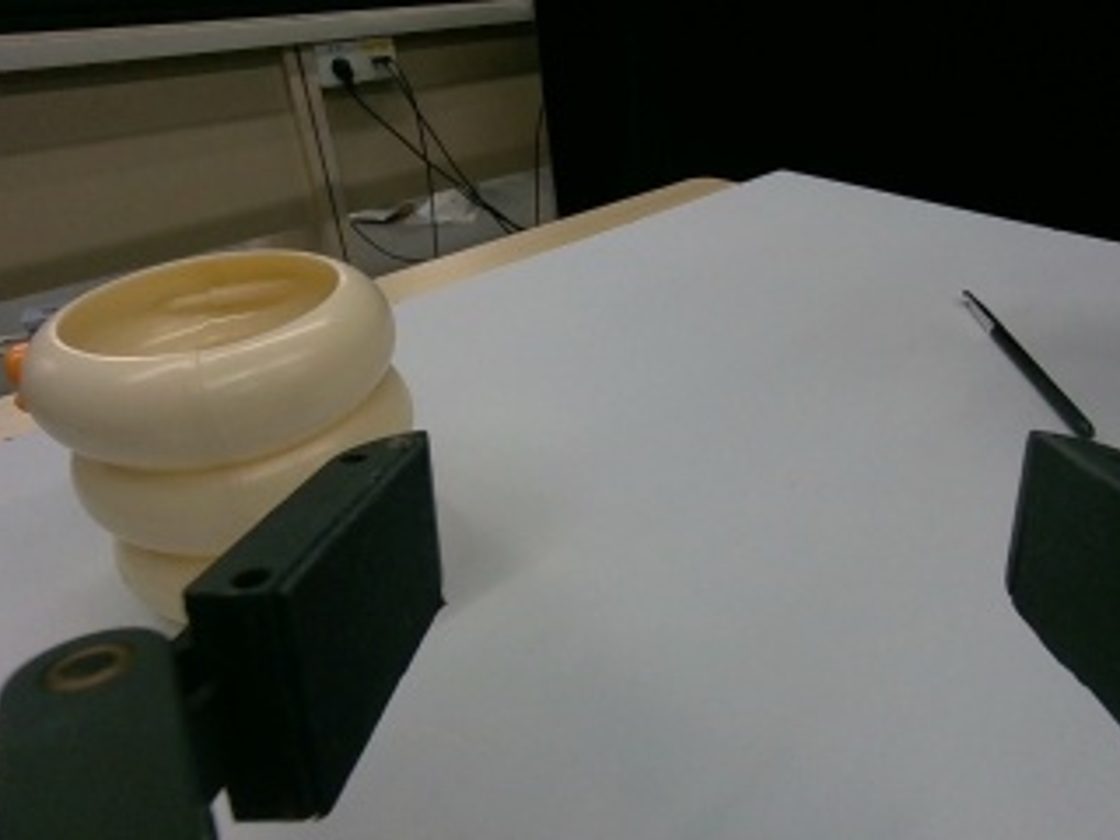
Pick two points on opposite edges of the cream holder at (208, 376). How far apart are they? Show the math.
Real span ≈ 10.5 cm
Edge pixels: (82, 500), (352, 267)
Span in pixels = √((352 − 82)² + (500 − 267)²) = 357 px
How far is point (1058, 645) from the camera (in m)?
0.093
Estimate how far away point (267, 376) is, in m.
0.207
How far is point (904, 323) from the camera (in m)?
0.433
